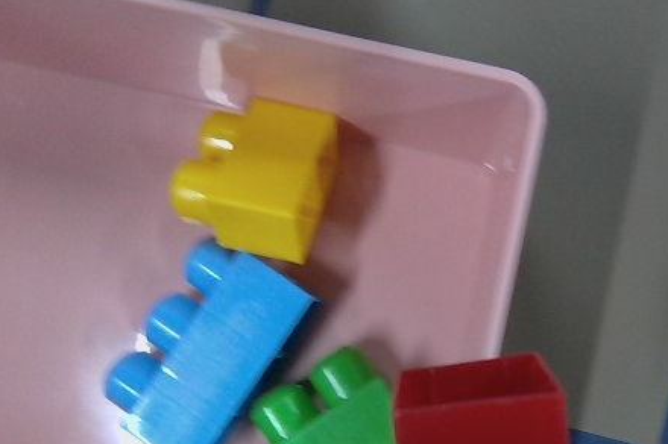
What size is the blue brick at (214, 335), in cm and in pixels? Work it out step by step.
True size ≈ 9.2 cm
Endpoints: (144, 440), (262, 264)
Size in the image = √((262 − 144)² + (440 − 264)²) = 212 px
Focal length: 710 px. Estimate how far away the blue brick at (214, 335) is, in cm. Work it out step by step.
Distance = focal length × true size / size in the image = 710 × 9.2 / 212 = 30.8 cm
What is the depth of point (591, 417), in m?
0.33
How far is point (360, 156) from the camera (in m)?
0.33
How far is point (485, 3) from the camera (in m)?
0.33
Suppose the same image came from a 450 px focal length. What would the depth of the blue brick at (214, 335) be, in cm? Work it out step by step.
Distance = focal length × true size / size in the image = 450 × 9.2 / 212 = 19.5 cm
